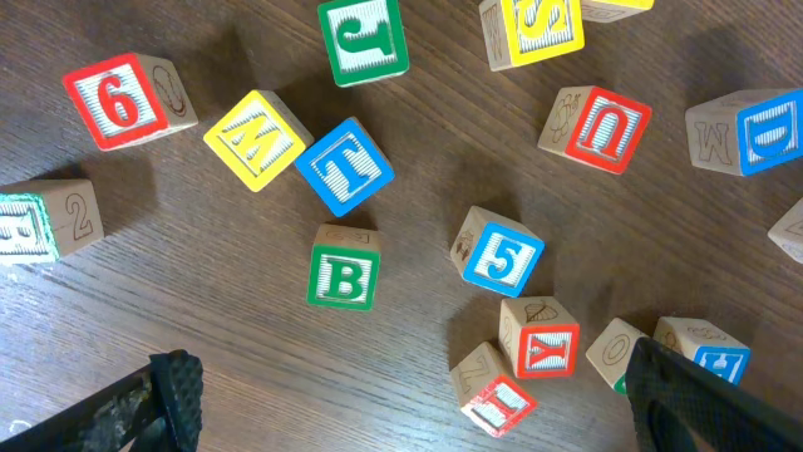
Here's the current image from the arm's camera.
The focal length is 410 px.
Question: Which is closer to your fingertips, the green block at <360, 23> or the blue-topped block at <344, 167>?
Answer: The blue-topped block

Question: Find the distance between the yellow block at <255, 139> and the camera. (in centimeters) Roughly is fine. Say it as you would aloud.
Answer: Sixteen centimetres

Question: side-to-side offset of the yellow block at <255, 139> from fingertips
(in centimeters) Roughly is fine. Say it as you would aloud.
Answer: Left: six centimetres

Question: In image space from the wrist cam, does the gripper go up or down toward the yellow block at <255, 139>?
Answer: Up

